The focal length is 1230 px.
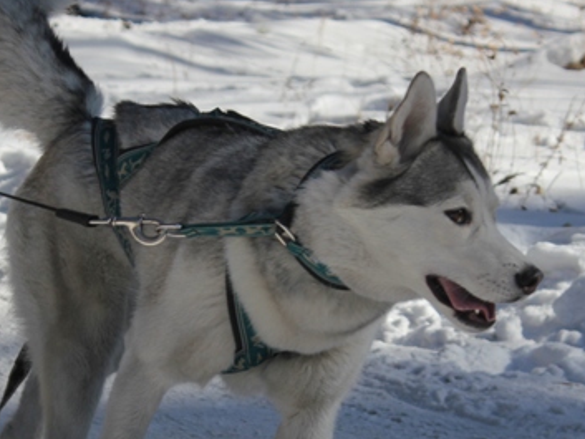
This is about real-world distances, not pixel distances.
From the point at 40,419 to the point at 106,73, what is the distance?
7.03 m

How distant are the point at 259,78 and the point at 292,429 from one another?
28.1ft

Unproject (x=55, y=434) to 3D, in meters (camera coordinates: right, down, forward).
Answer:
(-0.80, 0.73, 4.09)

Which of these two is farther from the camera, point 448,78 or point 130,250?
point 448,78

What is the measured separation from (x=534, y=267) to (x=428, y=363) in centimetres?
271

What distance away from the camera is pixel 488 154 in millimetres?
9182

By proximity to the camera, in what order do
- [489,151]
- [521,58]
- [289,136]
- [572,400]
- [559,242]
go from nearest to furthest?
[289,136], [572,400], [559,242], [489,151], [521,58]

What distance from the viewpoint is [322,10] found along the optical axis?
52.3 feet

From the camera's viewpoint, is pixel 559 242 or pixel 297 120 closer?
pixel 559 242

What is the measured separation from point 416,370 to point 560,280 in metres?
1.43

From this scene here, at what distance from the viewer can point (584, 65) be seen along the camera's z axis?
13147 millimetres

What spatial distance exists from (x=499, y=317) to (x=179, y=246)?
10.0ft

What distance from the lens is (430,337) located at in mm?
6150

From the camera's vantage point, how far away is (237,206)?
3.64 meters

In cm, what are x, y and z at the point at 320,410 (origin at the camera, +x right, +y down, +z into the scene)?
(8, 56, 360)

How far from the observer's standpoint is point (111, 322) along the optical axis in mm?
4230

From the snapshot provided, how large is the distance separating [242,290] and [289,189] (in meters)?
0.33

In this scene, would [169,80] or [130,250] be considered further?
[169,80]

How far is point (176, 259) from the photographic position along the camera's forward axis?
12.0 feet

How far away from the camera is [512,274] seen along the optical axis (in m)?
3.17

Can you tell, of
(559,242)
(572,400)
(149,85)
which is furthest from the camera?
(149,85)

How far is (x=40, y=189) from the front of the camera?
4379mm

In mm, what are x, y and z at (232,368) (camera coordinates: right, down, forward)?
(-175, 437, 3585)
